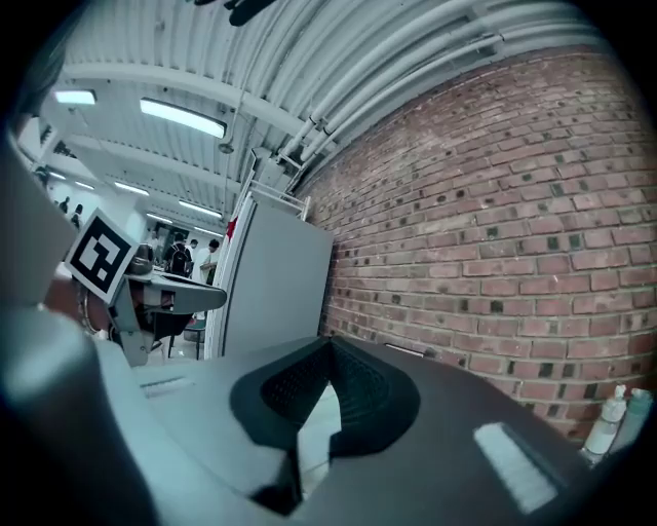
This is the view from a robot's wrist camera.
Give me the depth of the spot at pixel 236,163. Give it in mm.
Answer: 2208 millimeters
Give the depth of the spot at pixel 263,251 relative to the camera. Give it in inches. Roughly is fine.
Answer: 27 inches
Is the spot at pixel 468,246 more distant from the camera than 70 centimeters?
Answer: No
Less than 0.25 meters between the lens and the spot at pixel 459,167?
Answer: No
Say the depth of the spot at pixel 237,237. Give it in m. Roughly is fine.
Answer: 0.62 meters
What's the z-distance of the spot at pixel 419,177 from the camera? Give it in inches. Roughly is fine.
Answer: 25 inches
